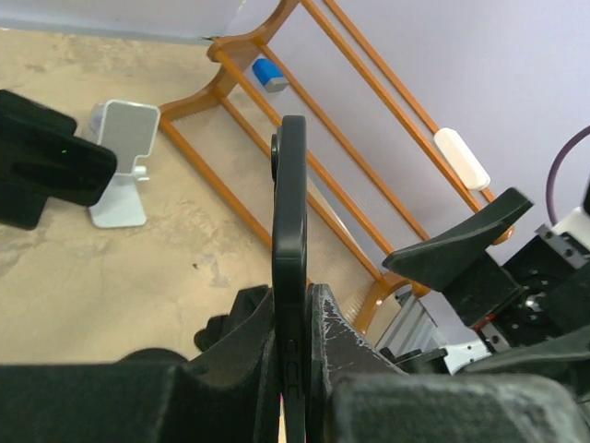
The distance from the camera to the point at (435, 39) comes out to 0.697 m.
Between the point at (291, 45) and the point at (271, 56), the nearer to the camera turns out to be the point at (271, 56).
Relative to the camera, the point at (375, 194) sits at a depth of 0.746 m.
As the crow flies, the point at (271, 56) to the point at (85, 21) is 0.303 m.
